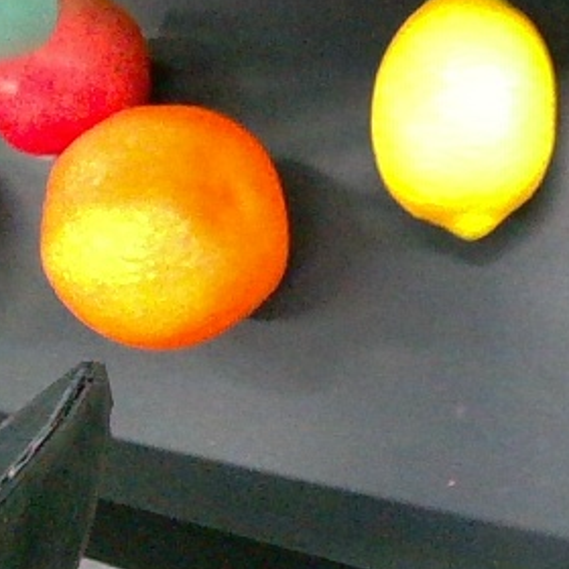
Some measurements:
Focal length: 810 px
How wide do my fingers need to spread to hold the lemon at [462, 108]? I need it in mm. My estimate is 75 mm.
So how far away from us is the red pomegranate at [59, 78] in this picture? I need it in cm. Maybe 33.0 cm.
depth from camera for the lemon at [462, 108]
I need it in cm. It's roughly 27.0 cm from the lens.
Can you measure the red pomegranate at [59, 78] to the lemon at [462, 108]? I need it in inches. 6.7 in or so.
